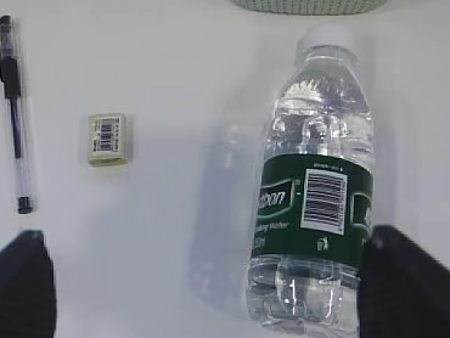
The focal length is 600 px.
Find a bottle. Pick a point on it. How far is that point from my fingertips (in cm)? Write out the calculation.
Where the fingertips would meet: at (202, 245), depth ≈ 12.1 cm
Bottle: at (311, 229), depth ≈ 28.9 cm
Forward = object depth − fingertip depth = 28.9 − 12.1 = 16.8 cm
Right of the fingertips ≈ 5.1 cm
Down from the fingertips ≈ 2.7 cm
Total distance = √(forward² + right² + down²) = √(16.8² + 5.1² + 2.7²) = 17.8 cm
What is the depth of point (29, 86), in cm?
41.1
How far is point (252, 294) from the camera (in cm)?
29.6
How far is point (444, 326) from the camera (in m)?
0.082
